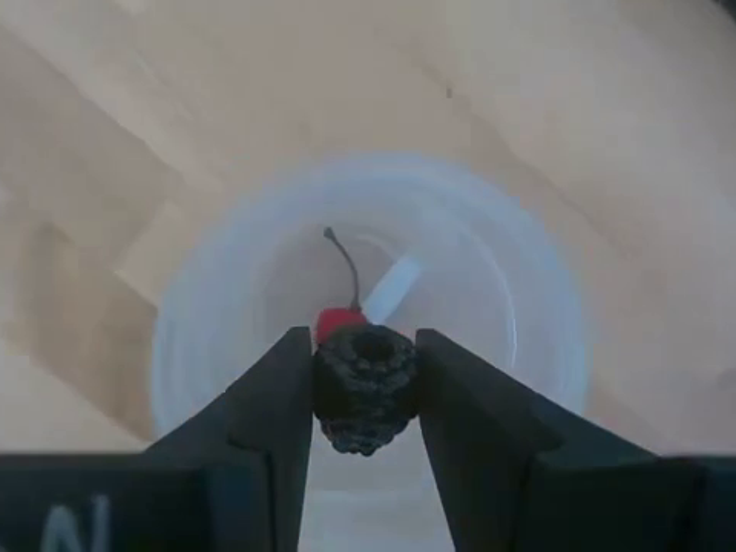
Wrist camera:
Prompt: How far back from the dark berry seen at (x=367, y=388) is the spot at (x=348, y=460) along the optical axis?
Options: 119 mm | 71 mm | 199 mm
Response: 119 mm

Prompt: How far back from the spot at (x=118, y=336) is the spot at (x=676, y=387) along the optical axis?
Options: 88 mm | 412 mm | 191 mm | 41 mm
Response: 41 mm

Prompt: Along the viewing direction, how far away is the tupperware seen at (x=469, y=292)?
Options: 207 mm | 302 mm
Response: 207 mm

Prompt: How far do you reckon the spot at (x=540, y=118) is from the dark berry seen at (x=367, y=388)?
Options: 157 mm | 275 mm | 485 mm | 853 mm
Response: 157 mm

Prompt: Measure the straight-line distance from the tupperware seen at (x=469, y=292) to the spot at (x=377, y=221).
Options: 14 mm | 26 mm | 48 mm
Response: 48 mm

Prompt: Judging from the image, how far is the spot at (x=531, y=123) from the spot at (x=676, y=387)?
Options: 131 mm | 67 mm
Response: 131 mm

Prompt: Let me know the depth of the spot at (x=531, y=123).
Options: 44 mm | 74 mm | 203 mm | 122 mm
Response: 203 mm

